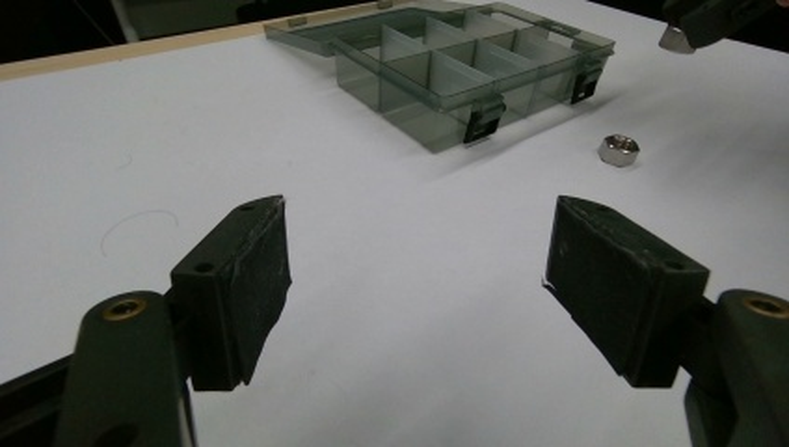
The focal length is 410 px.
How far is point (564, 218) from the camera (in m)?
0.10
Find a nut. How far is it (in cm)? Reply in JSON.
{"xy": [616, 151], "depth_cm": 27.2}
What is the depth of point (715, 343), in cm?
6.6
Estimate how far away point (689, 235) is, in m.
0.23
